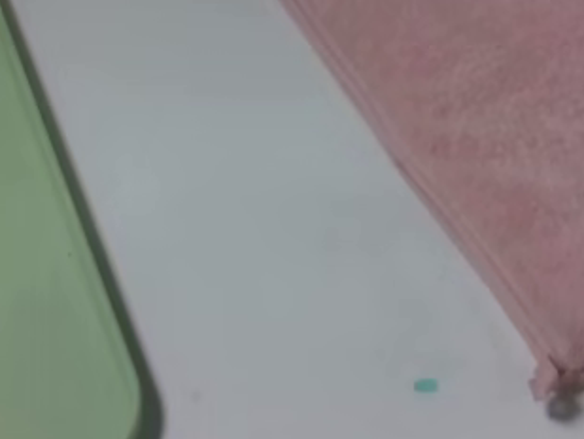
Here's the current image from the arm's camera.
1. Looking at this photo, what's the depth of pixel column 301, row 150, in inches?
About 19.8 inches from the camera.
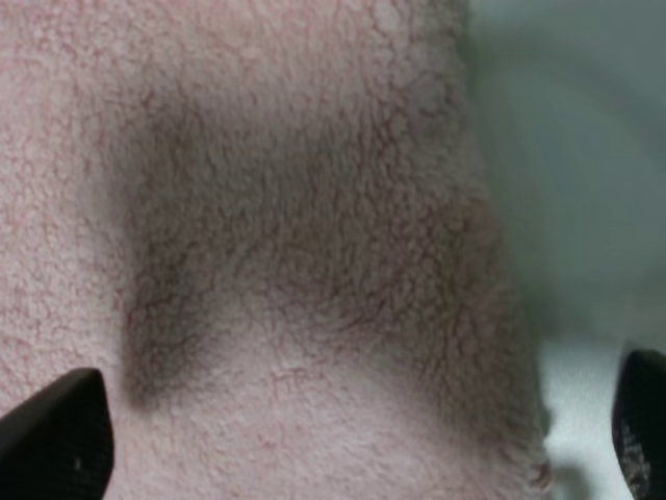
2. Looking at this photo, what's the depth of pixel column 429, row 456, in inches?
About 5.1 inches from the camera.
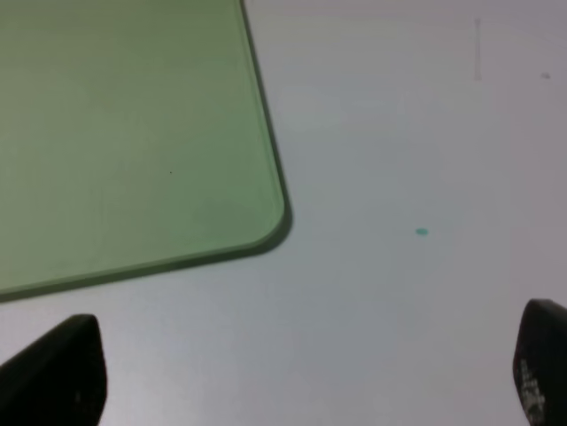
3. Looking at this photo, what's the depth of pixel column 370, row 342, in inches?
About 14.1 inches from the camera.
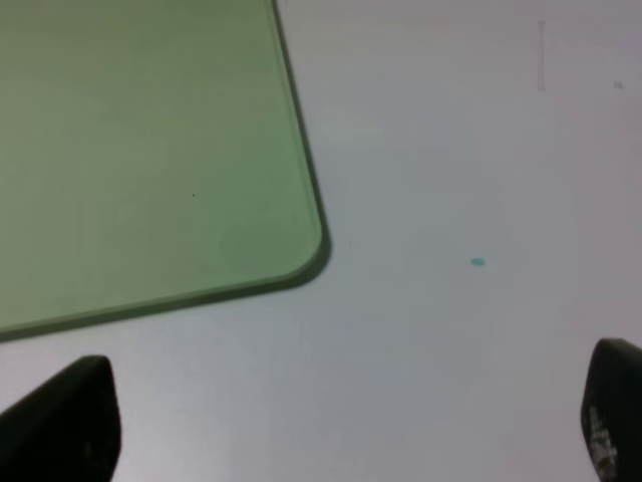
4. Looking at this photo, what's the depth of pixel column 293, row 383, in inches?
About 14.3 inches from the camera.
